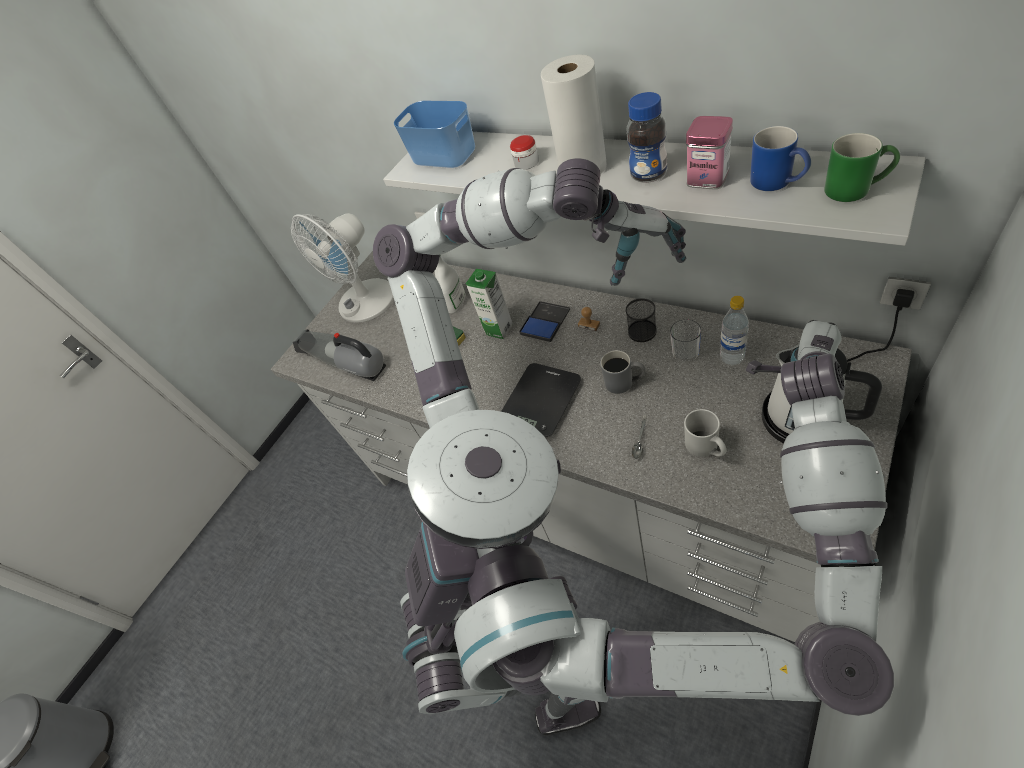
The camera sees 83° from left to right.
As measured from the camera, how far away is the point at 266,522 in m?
2.72

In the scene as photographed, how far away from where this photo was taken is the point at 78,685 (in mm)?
2421

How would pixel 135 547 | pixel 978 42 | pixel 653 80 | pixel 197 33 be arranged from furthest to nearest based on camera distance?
1. pixel 135 547
2. pixel 197 33
3. pixel 653 80
4. pixel 978 42

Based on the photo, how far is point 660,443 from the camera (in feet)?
4.82

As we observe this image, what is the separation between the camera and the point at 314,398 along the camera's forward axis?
2145 millimetres

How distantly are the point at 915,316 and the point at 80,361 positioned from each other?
2.67m

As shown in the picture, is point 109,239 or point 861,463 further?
point 109,239

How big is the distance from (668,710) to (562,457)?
1028 mm

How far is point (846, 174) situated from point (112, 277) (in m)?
2.37

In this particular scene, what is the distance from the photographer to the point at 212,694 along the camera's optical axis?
228.4 cm

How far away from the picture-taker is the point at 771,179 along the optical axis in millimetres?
1141

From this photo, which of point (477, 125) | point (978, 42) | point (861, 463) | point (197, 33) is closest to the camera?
point (861, 463)

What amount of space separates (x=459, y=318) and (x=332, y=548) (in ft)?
4.23

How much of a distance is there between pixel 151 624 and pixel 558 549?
71.22 inches

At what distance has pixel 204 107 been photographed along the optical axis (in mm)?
2082

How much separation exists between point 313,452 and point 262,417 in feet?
1.02

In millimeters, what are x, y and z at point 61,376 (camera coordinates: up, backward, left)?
(26, -2051, 1584)

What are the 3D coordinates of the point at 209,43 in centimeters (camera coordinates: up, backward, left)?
(105.7, -181.1, 93.9)

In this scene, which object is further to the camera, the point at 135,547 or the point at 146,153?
the point at 135,547

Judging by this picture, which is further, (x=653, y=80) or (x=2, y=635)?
(x=2, y=635)

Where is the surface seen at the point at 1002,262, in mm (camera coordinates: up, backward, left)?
(229, -1099, -924)

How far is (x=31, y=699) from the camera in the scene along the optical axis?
2052mm

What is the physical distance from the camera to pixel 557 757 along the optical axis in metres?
1.89
